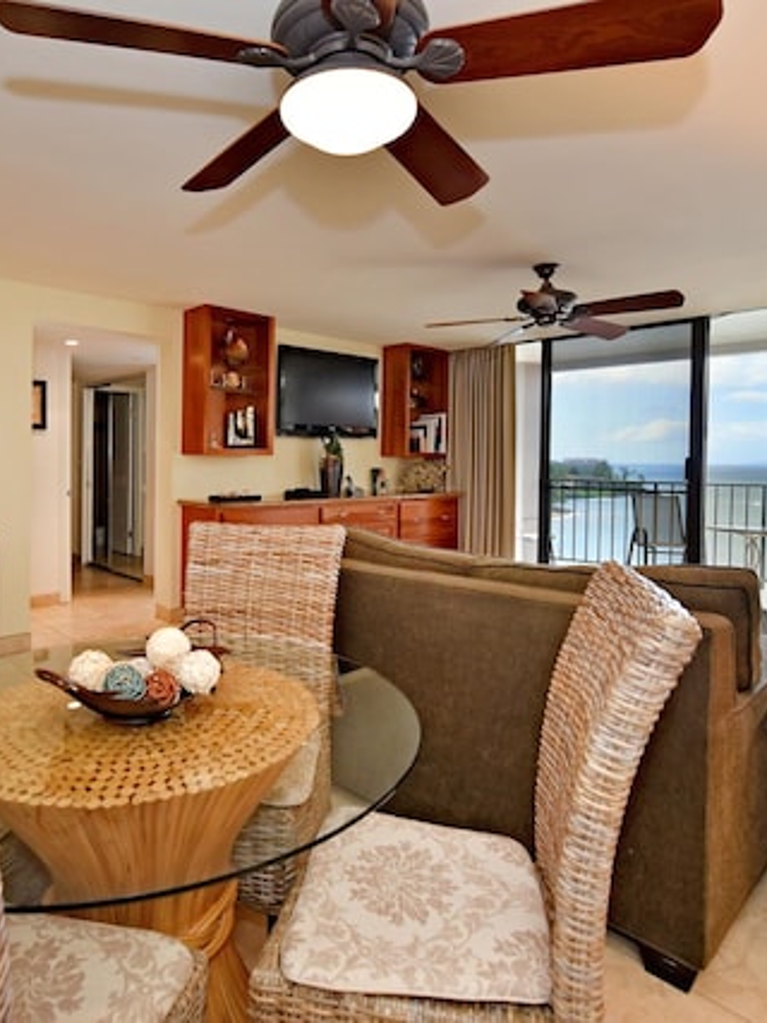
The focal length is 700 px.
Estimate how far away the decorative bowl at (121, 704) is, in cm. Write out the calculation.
Endpoints: (34, 672), (189, 697)
Actual size: about 28.1 cm
Size in pixels = sqrt((189 - 34)^2 + (697 - 672)^2) = 157 px
Distance = focal length * actual size / size in pixels = 700 * 28.1 / 157 = 125.3 cm
